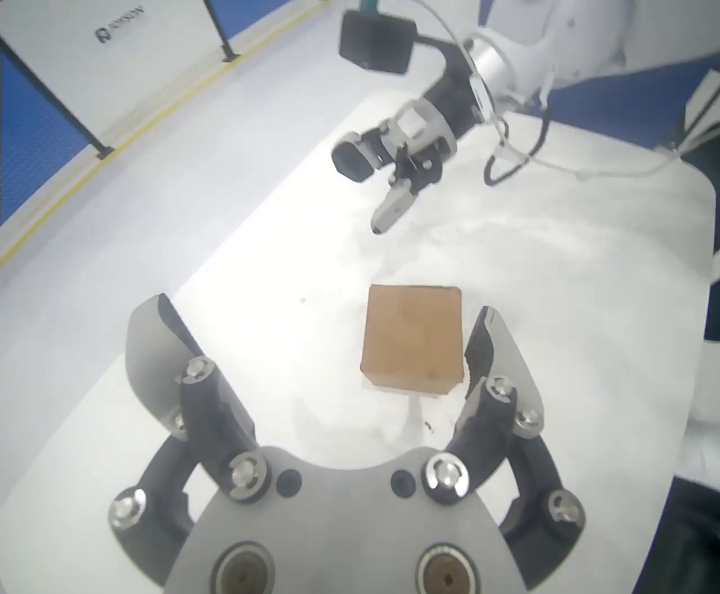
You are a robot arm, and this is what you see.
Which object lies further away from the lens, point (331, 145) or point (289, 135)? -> Point (289, 135).
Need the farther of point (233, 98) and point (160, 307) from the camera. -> Point (233, 98).
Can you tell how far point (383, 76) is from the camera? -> 6.1 ft.
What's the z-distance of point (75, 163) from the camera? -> 6.6 ft.
